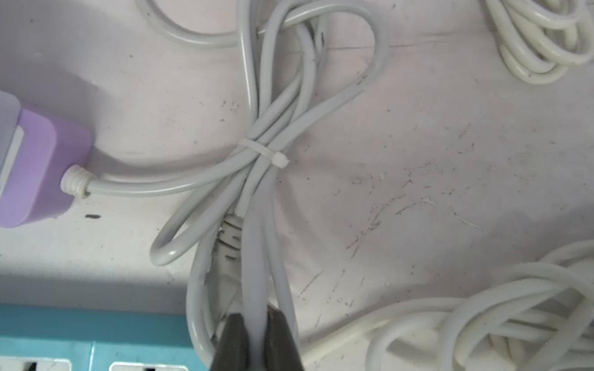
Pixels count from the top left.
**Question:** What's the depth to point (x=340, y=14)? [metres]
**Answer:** Roughly 0.179 m.

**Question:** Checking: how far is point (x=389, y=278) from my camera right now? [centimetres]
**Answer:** Roughly 18.5 cm.

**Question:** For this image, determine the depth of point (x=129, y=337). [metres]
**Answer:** Roughly 0.131 m.

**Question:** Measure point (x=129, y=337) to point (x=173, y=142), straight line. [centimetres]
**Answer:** Roughly 8.9 cm.

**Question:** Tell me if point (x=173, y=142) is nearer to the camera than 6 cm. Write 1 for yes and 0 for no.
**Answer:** 0

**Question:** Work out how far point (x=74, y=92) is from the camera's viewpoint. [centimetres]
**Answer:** Roughly 14.3 cm.

